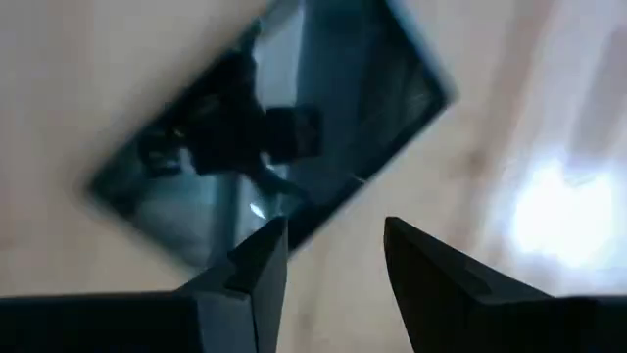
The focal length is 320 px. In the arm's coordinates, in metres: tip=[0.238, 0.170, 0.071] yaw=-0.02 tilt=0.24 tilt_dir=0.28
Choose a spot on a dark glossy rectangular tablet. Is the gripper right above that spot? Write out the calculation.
Dark glossy rectangular tablet: at (284, 127)
Going straight down, the gripper lands at: (299, 169)
Offset right in the picture ~ -0.008 m
Offset up in the picture ~ 0.024 m
Picture right, in the arm's axes = (cos(yaw), sin(yaw)) = (cos(-0.02), sin(-0.02)) = (1.000, -0.020)
Picture up, in the arm's axes = (-sin(yaw), cos(yaw)) = (0.020, 1.000)
Move = offset right * picture right + offset up * picture up = -0.008 * (1.000, -0.020) + 0.024 * (0.020, 1.000) = (-0.008, 0.024) m
New position = tip + move = (0.238, 0.170) + (-0.008, 0.024) = (0.230, 0.194) m
Length of the move = sqrt((-0.008)**2 + 0.024**2) = 0.025 m
Lined up (within 0.02 m)? 0.025 >= 0.02, so no
